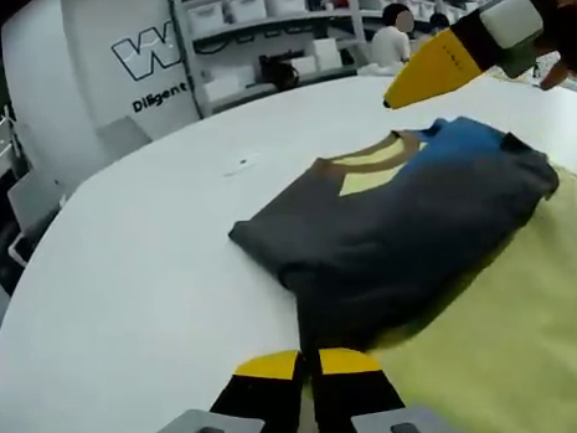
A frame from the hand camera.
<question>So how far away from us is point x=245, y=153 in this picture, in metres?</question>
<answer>0.392</answer>
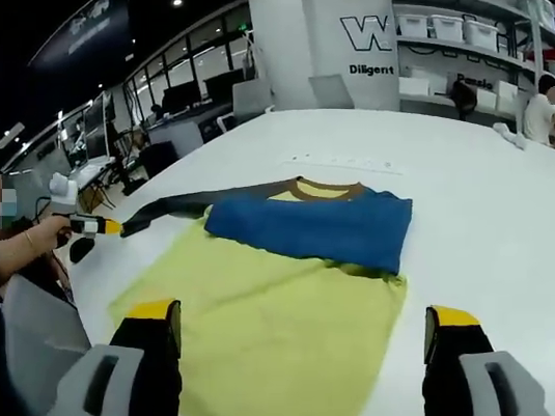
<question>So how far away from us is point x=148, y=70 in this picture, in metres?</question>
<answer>4.038</answer>
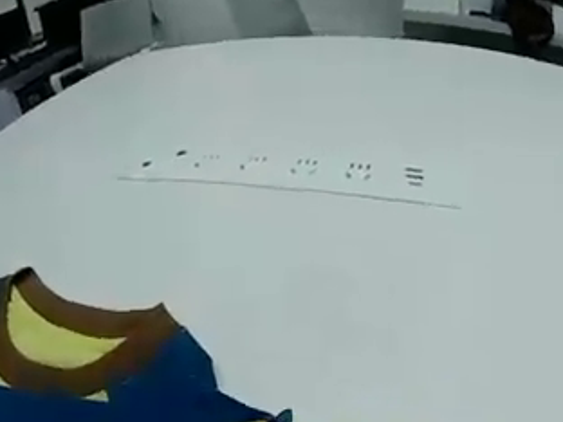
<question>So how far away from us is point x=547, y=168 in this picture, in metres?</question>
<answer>0.280</answer>
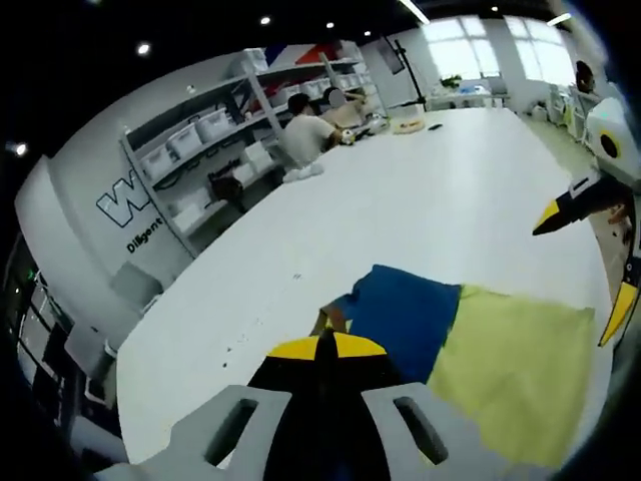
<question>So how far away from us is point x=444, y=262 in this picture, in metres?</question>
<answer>0.299</answer>
